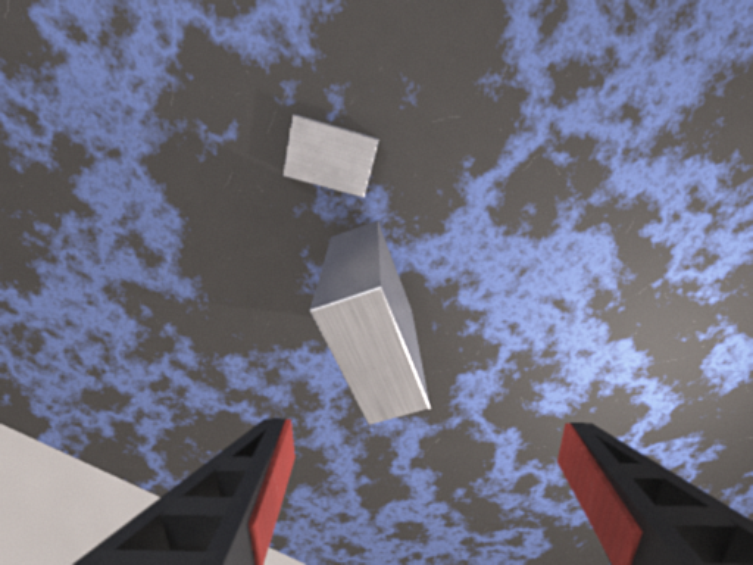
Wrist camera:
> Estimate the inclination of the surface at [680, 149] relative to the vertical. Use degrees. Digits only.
90
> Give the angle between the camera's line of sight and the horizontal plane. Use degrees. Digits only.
64
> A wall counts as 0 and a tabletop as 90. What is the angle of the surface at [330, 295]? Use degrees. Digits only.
0
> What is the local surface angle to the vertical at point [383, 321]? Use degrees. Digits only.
89
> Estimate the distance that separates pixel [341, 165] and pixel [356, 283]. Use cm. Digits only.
15.0
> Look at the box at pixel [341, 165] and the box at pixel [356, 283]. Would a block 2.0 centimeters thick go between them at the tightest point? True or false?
true
